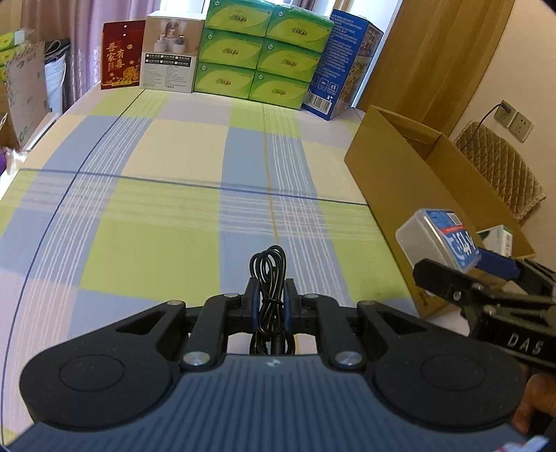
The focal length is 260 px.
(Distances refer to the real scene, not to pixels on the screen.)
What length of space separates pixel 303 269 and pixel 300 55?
462 mm

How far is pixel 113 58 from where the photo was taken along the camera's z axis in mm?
405

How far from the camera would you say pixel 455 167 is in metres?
0.428

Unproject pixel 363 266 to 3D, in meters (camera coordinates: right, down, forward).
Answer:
(0.116, 0.057, 0.319)

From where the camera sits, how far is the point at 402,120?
0.420m

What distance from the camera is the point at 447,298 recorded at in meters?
0.121

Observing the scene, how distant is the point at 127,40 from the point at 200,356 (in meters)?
0.613

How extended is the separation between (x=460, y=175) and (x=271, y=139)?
1.268 ft

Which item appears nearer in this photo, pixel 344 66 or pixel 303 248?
pixel 303 248

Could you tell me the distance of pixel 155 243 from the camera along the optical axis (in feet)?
0.855

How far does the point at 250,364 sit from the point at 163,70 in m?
0.600

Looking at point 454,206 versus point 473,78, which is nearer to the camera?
point 454,206

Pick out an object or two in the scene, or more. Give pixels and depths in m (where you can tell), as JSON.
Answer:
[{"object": "tall blue carton", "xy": [342, 66], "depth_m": 0.503}, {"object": "open brown cardboard box", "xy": [389, 174], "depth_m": 0.356}, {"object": "coiled black cable", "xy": [269, 274]}, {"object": "white product box", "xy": [172, 56], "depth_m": 0.445}, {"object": "blue label", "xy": [457, 239], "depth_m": 0.150}]

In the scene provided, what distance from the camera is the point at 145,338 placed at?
6.4cm

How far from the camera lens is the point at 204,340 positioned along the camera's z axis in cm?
6.8

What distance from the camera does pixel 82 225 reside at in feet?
0.795

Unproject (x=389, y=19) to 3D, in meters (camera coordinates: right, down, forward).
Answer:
(0.344, -0.600, 0.539)

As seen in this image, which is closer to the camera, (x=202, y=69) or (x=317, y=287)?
(x=317, y=287)
